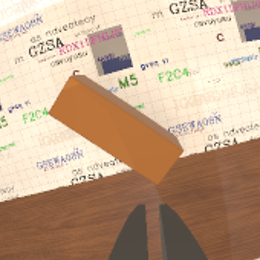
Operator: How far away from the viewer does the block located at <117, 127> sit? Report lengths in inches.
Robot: 10.6 inches
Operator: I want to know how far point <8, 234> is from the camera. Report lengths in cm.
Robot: 38.1 centimetres
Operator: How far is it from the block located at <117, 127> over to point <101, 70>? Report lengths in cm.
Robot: 9.2 centimetres
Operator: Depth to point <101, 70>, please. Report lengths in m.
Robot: 0.326 metres
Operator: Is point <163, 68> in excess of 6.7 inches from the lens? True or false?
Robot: true
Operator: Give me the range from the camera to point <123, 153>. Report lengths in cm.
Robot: 27.4 centimetres
